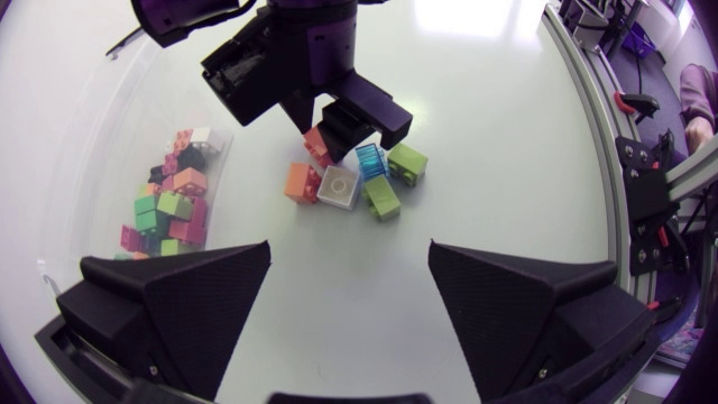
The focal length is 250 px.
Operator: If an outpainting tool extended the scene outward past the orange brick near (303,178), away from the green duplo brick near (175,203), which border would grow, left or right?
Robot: right
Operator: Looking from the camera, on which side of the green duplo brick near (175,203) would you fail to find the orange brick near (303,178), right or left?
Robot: left
